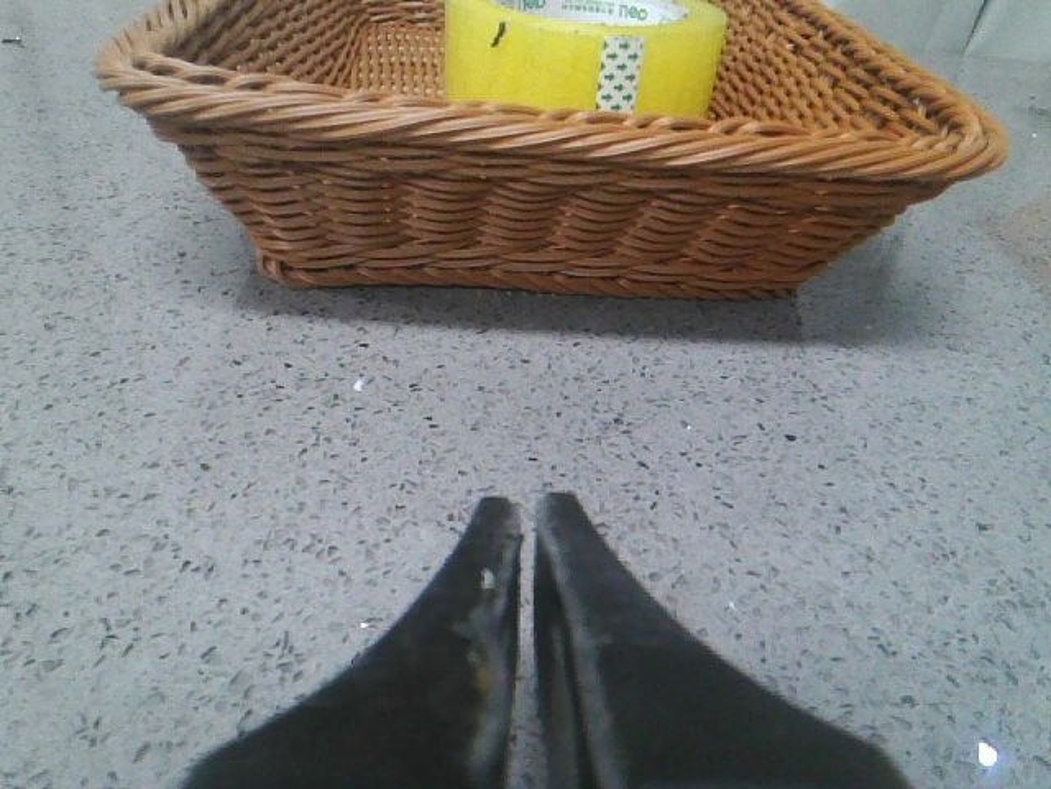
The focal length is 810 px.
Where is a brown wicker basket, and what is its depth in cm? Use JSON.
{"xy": [304, 107], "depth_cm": 18.7}
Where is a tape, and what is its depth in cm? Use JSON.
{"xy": [633, 56], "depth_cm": 27.9}
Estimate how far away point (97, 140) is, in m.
0.326
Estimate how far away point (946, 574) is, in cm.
17.8
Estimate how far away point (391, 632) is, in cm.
7.5
